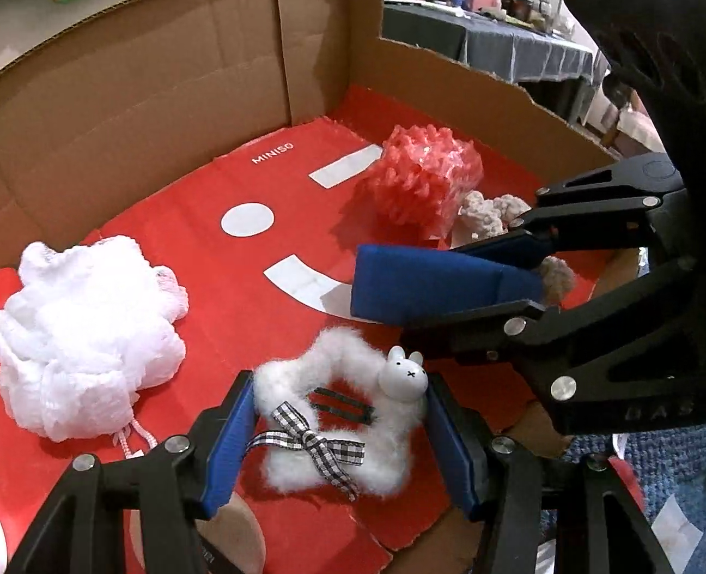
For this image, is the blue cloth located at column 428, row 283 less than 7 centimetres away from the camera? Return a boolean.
False
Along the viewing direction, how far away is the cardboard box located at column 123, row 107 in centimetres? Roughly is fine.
15 centimetres
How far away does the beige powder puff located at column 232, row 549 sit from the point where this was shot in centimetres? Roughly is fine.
8 centimetres
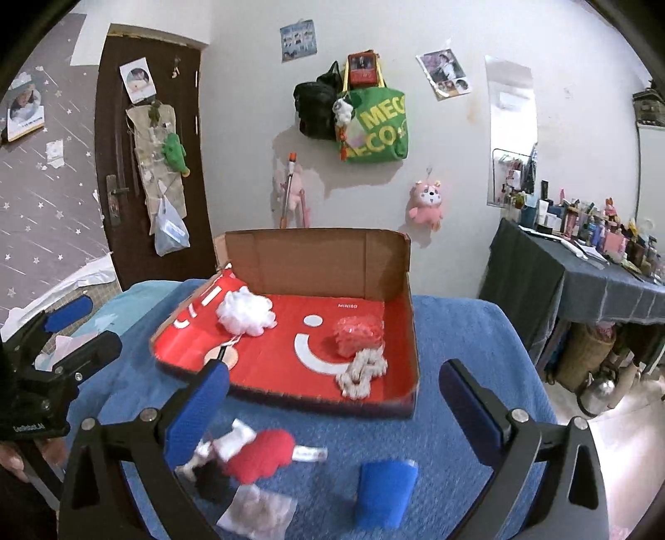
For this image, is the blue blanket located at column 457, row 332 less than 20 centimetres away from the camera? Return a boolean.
False
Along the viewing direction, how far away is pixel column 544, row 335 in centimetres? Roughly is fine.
65 centimetres
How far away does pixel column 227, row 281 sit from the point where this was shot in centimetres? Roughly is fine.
49 centimetres
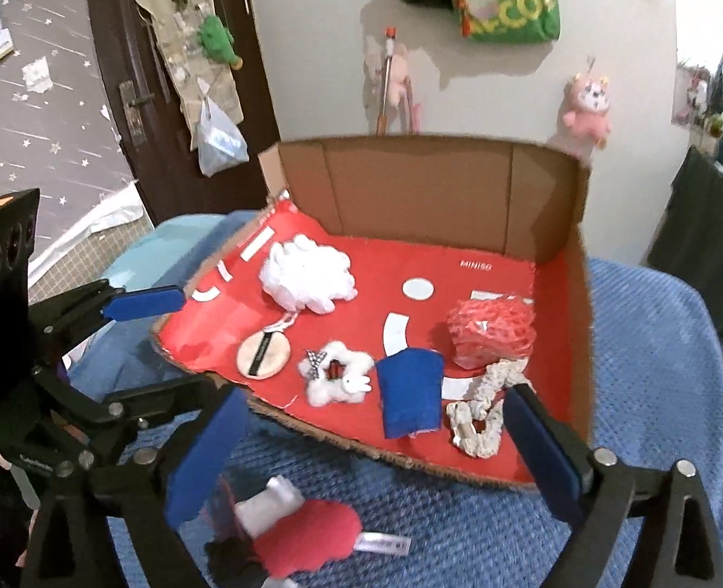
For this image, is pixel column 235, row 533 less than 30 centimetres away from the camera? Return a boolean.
True
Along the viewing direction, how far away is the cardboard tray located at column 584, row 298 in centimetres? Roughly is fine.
20 centimetres
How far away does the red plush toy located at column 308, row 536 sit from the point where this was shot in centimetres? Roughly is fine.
16 centimetres
